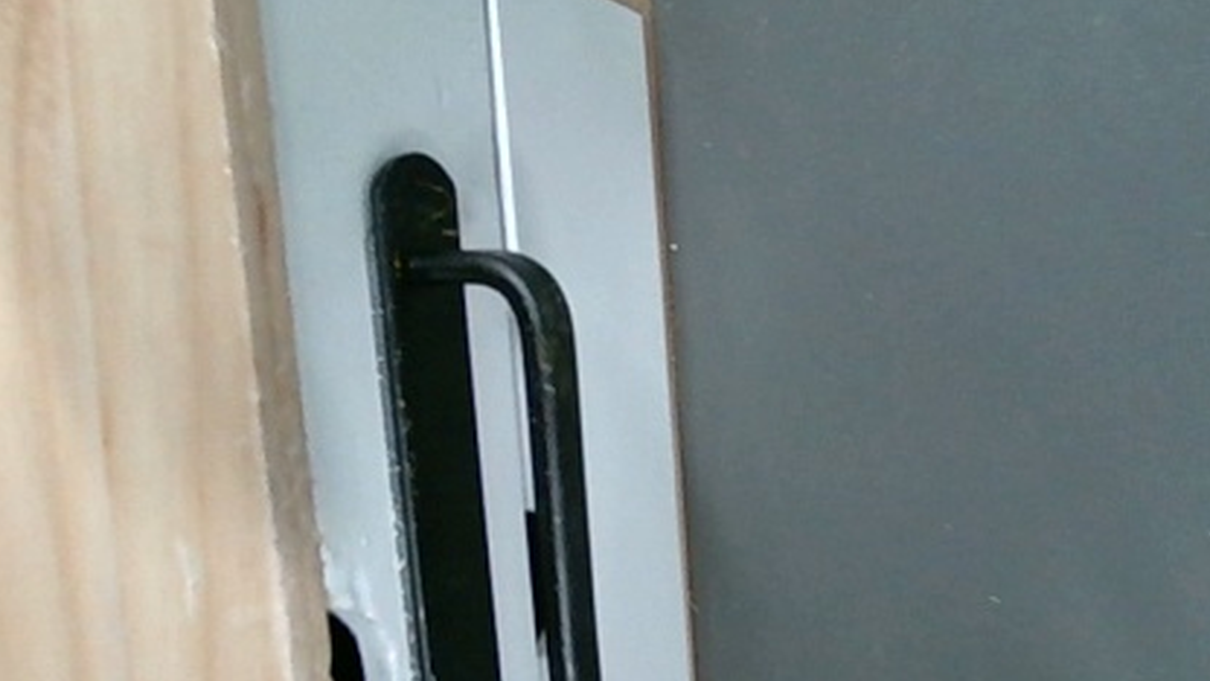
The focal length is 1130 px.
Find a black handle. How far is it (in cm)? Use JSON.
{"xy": [426, 269], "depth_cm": 23.5}
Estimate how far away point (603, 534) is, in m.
0.33
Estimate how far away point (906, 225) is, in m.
0.37
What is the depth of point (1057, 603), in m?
0.37
